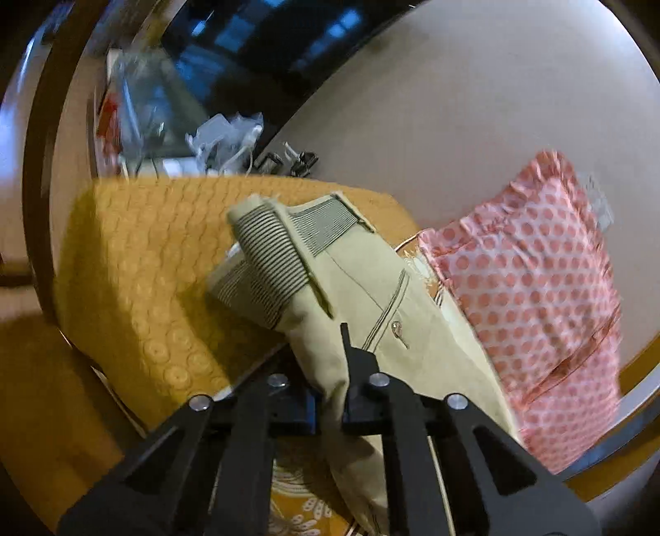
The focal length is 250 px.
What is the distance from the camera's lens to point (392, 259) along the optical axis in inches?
7.73

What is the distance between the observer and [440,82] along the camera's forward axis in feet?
1.46

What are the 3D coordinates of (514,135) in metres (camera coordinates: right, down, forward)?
(0.425, -0.301, 0.397)

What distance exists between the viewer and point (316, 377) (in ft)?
0.26

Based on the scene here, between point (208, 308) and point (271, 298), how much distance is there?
0.04 meters

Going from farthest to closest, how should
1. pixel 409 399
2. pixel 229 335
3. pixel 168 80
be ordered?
pixel 168 80, pixel 229 335, pixel 409 399

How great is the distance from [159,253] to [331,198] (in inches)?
5.68

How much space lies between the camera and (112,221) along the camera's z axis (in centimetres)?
8.5

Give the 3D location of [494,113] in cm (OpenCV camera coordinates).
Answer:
(38.7, -35.8, 40.6)

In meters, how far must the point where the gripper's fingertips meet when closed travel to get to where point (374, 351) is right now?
0.03

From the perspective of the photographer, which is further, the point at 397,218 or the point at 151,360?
the point at 397,218

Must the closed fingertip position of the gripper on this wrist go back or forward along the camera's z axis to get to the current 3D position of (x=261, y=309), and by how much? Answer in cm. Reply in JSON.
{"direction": "back", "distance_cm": 3.7}

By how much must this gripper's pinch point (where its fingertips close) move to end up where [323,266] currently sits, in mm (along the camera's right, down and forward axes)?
(-2, -35, 18)

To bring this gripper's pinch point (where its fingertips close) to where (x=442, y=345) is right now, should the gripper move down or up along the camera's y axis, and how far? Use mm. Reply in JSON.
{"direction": "down", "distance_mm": 27}

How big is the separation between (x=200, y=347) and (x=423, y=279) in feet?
1.07

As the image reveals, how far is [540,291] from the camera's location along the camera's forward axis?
0.36 meters

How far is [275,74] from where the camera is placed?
46.6cm

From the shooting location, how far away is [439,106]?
18.35 inches

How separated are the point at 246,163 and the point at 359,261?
0.53 metres

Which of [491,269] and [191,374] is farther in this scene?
[491,269]

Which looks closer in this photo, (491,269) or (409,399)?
(409,399)

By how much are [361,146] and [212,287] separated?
587 millimetres

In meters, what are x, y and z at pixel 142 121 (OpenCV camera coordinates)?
(-0.563, -0.448, 0.515)

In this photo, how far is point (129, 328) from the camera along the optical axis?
0.07m

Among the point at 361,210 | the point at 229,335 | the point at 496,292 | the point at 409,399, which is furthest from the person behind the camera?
the point at 496,292

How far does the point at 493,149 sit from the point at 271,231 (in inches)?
22.85

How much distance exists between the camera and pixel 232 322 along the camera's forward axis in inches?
4.18
